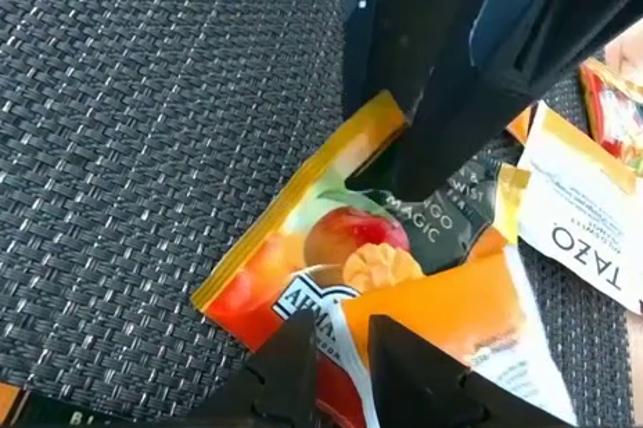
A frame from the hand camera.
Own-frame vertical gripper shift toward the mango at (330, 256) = up
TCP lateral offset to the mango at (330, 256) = 0.4 centimeters to the left
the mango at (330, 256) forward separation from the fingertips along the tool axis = 0.9 centimeters
